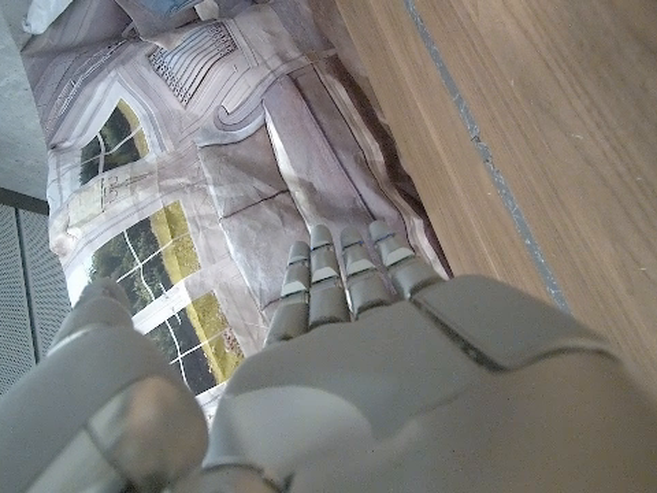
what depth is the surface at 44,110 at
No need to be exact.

76 cm

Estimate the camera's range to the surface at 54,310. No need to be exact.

122 cm

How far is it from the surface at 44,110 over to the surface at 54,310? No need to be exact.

88 cm

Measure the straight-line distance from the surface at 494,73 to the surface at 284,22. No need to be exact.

54 cm

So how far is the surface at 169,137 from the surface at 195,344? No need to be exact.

44 cm

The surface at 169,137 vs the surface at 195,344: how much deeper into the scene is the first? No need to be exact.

14 cm

